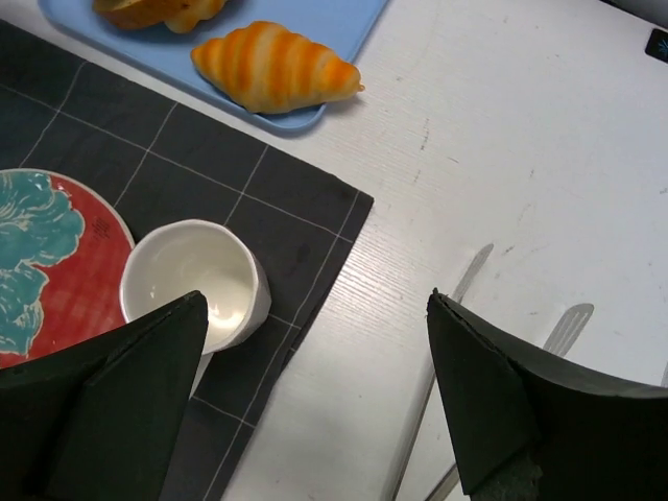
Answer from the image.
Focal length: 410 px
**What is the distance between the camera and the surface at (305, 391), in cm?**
about 34.1 centimeters

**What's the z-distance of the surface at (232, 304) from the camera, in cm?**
about 29.2 centimeters

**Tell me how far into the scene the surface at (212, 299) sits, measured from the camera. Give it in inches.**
about 11.5 inches

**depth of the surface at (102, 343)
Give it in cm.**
about 9.5 centimeters

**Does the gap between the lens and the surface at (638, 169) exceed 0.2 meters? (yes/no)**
yes

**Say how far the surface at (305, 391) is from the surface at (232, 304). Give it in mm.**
about 105 millimeters

